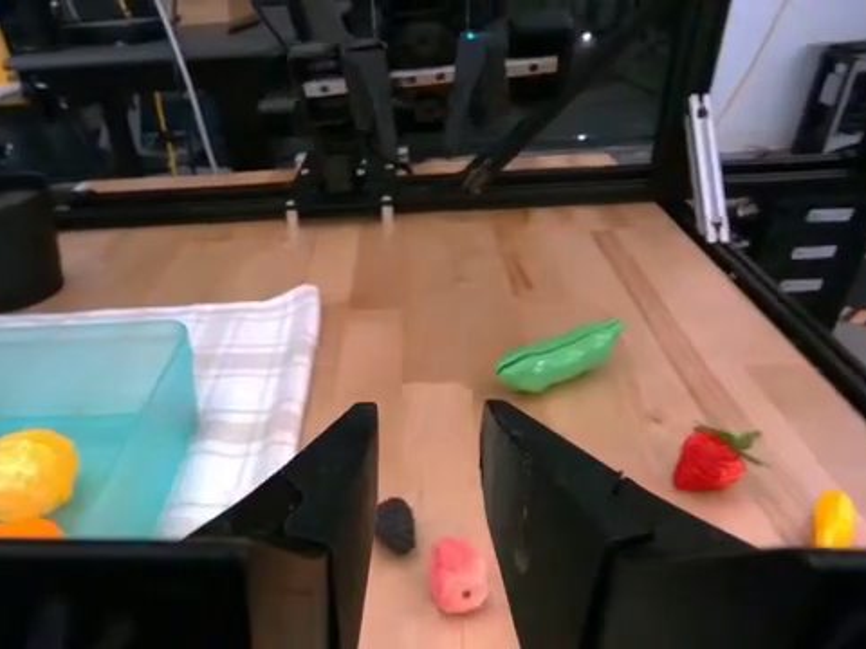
1. Is the statement 'the small strawberry seen at (711, 467) is to the right of the gripper, as the camera sees it' true or false?
Options: true | false
true
2. If this image were displayed mirrored, would the small strawberry seen at (711, 467) show up on the left or right half?
Options: right | left
left
